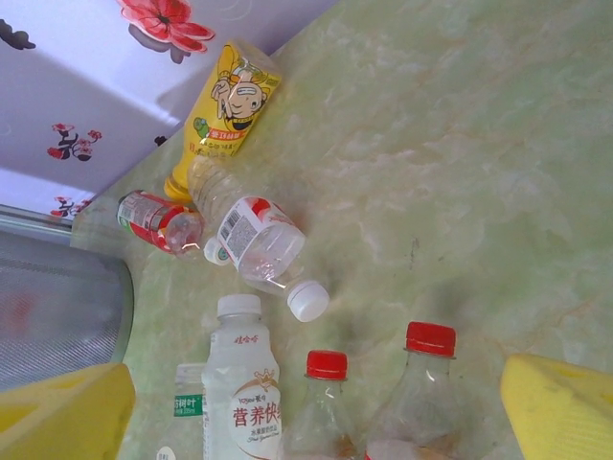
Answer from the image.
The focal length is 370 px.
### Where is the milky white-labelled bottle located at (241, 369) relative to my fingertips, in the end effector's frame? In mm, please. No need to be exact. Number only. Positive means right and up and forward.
(-57, -159, +161)

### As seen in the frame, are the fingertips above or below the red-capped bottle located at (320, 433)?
above

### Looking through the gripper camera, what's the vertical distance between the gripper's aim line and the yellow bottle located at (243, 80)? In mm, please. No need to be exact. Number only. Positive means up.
+52

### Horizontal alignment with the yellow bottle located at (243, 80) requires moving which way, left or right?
left

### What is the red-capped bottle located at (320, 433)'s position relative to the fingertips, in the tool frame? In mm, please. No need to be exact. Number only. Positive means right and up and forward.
(+7, -187, +123)

